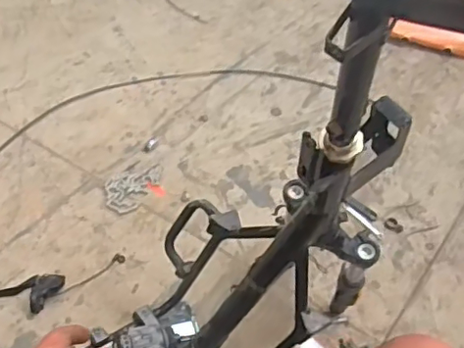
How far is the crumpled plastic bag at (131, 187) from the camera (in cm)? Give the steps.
Edges: (103, 201), (160, 174)
Real size ~ 14.6 cm
Apparent size = sqrt((160 - 103)**2 + (201 - 174)**2) = 63 px
Focal length ~ 570 px
Distance from the camera = focal length * real size / apparent size = 570 * 14.6 / 63 = 132.1 cm
